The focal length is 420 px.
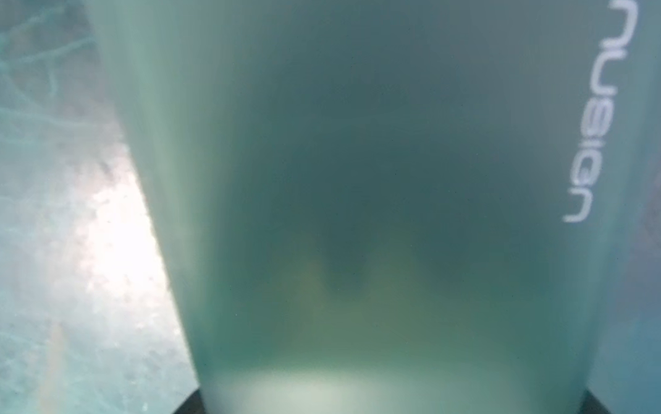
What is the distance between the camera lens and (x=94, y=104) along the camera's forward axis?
0.260 ft

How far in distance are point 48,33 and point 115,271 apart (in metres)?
0.046

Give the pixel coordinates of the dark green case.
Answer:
[387, 117]

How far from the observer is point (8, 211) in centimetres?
9.1

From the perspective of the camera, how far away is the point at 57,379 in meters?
0.114

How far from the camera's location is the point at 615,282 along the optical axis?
0.298 feet

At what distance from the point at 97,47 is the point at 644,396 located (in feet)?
0.498

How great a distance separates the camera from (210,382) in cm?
8.5

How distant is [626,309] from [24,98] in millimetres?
133

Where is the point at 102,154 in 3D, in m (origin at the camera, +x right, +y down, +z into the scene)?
(-0.043, -0.010, 0.084)

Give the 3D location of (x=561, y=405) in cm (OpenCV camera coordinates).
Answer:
(4.7, 3.7, 8.2)

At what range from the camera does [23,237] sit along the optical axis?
93 mm

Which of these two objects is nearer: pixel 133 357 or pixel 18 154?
pixel 18 154

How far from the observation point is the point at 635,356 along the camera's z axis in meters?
0.103

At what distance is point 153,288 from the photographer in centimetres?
9.9
